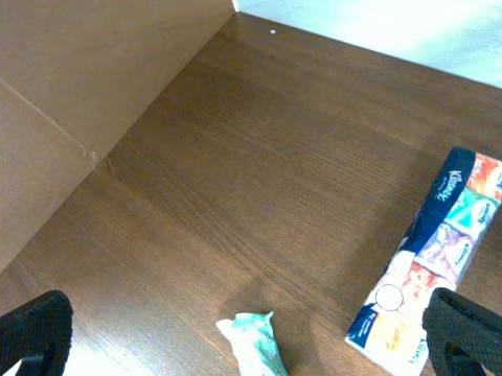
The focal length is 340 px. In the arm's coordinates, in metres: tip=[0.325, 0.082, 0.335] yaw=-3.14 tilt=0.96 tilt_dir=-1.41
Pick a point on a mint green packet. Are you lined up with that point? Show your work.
Mint green packet: at (247, 330)
Going straight down, the gripper lands at: (322, 352)
Error right in the image ≈ -0.078 m
Error up in the image ≈ 0.020 m
Image right, in the arm's axes = (cos(yaw), sin(yaw)) = (cos(-3.14), sin(-3.14)) = (-1.000, -0.002)
Image up, in the arm's axes = (-sin(yaw), cos(yaw)) = (0.002, -1.000)
Move = error right × image right + error up × image up = -0.078 × (-1.000, -0.002) + 0.020 × (0.002, -1.000) = (0.078, -0.020) m
Goal = tip + move = (0.325, 0.082) + (0.078, -0.020) = (0.403, 0.062) m
Length of the move = √(0.078² + (-0.020)²) = 0.081 m
Lined up (within 0.02 m)? 0.081 ≥ 0.02, so no
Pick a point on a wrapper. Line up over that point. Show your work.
Wrapper: at (429, 264)
Going straight down, the gripper lands at: (322, 352)
Error right in the image ≈ 0.120 m
Error up in the image ≈ 0.082 m
Image right, in the arm's axes = (cos(yaw), sin(yaw)) = (cos(-3.14), sin(-3.14)) = (-1.000, -0.002)
Image up, in the arm's axes = (-sin(yaw), cos(yaw)) = (0.002, -1.000)
Move = error right × image right + error up × image up = 0.120 × (-1.000, -0.002) + 0.082 × (0.002, -1.000) = (-0.120, -0.082) m
Goal = tip + move = (0.325, 0.082) + (-0.120, -0.082) = (0.205, 0.000) m
Length of the move = √((-0.120)² + (-0.082)²) = 0.145 m
Already lined up (within 0.02 m)? 0.145 ≥ 0.02, so no
